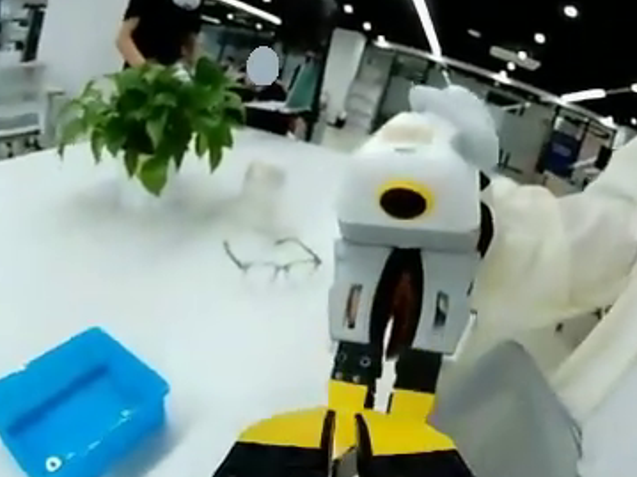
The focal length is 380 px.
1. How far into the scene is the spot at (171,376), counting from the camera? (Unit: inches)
approximately 15.0in
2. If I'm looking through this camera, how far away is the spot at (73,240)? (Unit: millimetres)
approximately 562mm
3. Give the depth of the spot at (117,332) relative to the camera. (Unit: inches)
approximately 16.4in
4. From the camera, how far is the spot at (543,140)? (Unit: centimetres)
approximately 469.0cm
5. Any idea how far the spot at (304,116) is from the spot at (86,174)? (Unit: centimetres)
approximately 130.0cm
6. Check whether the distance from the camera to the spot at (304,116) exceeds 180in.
no
